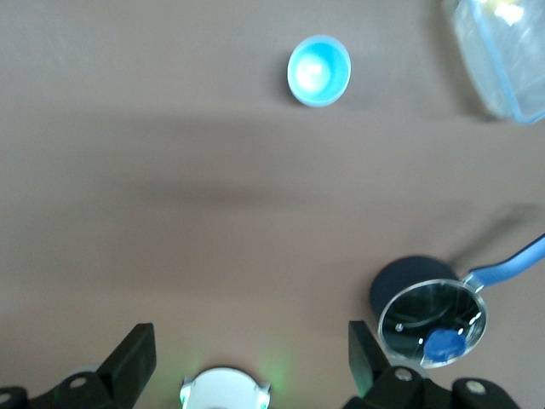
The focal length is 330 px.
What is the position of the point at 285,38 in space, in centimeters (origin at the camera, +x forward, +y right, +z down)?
(45.9, 1.5, -23.4)

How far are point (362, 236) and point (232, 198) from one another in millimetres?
228

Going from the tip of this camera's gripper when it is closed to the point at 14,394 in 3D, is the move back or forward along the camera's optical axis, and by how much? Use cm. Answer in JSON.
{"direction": "back", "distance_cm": 6.7}

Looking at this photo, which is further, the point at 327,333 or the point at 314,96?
the point at 327,333

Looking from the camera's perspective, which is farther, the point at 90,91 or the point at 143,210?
the point at 143,210

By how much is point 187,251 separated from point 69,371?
0.406m

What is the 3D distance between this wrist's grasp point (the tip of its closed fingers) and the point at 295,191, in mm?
385

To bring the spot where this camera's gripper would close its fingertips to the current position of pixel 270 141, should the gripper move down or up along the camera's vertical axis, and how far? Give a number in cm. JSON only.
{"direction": "up", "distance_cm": 15.8}

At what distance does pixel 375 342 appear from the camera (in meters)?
0.126

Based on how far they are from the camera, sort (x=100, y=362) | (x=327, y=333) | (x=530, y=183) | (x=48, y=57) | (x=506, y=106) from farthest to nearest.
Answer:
(x=100, y=362) → (x=327, y=333) → (x=530, y=183) → (x=48, y=57) → (x=506, y=106)

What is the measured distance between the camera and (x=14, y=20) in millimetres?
460

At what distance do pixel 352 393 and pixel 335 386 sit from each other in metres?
0.042

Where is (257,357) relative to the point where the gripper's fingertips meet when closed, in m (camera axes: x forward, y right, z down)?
(0.501, -0.024, 0.247)

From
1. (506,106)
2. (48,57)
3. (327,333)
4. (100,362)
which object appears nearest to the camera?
(506,106)

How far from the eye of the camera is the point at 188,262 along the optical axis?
59.0 cm

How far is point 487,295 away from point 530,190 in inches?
7.90

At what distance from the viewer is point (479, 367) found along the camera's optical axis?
65.4cm

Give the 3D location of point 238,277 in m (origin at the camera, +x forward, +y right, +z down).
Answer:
(0.598, -0.065, 0.130)

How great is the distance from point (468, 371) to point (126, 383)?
2.454 ft

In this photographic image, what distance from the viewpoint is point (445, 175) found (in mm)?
519

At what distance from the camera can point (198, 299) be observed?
2.026 ft

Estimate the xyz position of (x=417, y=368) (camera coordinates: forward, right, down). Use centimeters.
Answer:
(53.6, 23.5, 26.7)

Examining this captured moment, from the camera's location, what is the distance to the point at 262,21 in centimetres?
45.2

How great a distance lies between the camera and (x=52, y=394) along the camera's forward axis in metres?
0.100

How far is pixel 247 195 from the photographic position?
1.777ft

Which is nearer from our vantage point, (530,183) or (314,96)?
(314,96)

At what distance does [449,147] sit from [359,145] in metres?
0.137
